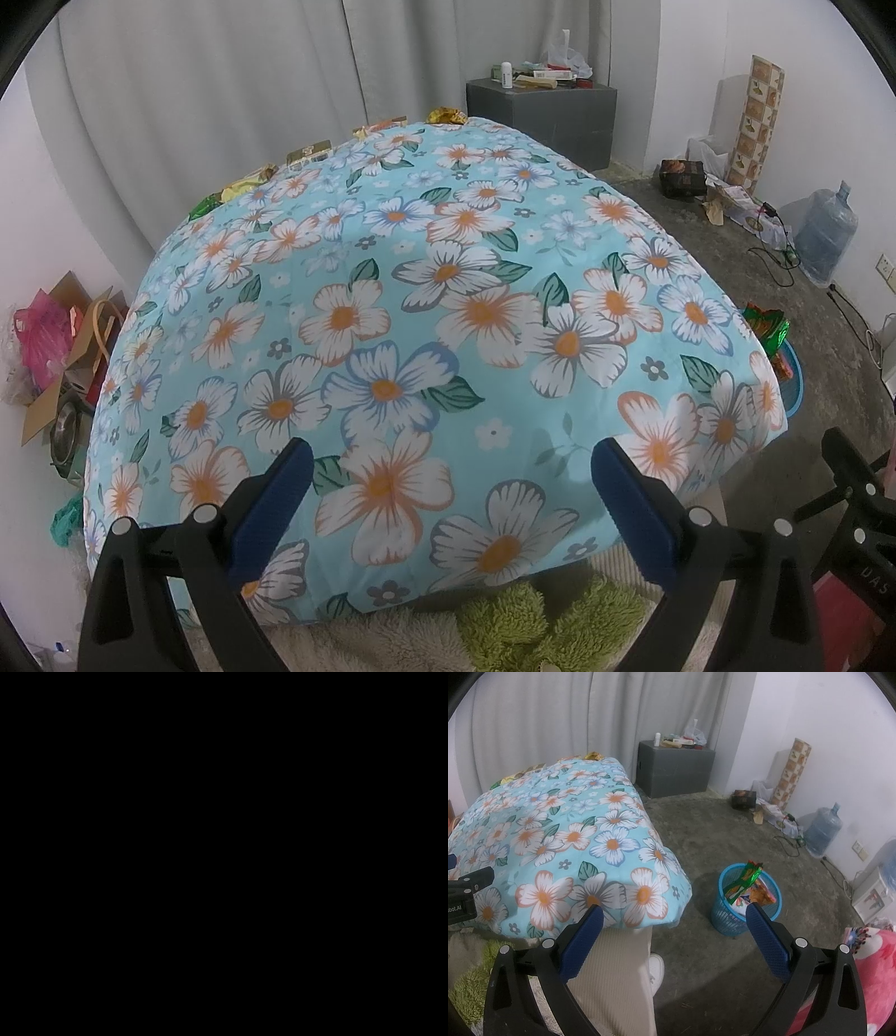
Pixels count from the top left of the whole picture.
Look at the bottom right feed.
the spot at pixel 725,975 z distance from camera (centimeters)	55.1
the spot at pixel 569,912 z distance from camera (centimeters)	15.7
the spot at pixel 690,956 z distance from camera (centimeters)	60.0
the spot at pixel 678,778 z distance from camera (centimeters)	132.4
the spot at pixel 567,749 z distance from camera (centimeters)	94.9
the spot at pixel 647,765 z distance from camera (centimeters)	122.5
